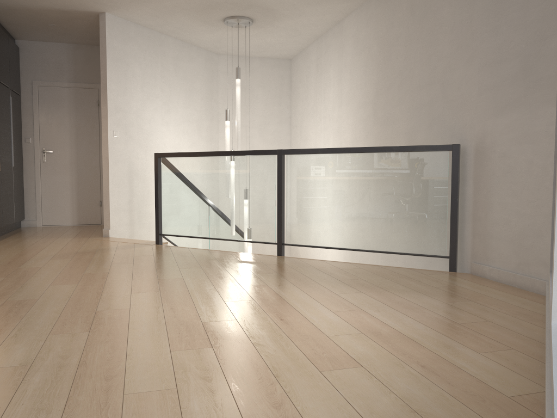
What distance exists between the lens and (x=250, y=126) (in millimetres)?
7942

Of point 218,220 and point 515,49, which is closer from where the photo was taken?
point 515,49

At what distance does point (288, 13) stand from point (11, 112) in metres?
3.88

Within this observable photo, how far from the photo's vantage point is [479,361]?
196 cm

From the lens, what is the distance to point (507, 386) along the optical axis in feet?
5.67

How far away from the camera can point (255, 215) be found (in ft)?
15.4

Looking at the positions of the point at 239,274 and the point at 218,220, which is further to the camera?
the point at 218,220

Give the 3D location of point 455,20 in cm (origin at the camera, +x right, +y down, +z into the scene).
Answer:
(142, -152, 388)

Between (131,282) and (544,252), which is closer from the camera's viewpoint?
(544,252)

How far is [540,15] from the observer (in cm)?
306

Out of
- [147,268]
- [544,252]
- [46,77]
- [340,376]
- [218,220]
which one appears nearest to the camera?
[340,376]

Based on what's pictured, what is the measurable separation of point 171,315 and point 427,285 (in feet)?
5.81

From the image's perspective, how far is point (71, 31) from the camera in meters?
6.51

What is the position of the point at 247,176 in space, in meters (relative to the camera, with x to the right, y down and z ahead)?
(-0.30, -0.32, 4.71)

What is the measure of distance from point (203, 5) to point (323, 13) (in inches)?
55.8

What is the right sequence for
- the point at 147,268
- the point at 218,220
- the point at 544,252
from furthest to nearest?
1. the point at 218,220
2. the point at 147,268
3. the point at 544,252

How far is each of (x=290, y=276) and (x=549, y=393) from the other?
228cm

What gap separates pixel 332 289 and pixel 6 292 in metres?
2.12

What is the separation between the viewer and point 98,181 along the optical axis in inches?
289

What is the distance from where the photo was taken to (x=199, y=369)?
6.13 feet

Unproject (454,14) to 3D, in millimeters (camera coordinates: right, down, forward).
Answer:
(1420, -1569, 3892)

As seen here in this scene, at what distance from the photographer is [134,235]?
6.27 metres

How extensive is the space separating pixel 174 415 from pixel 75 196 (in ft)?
21.1
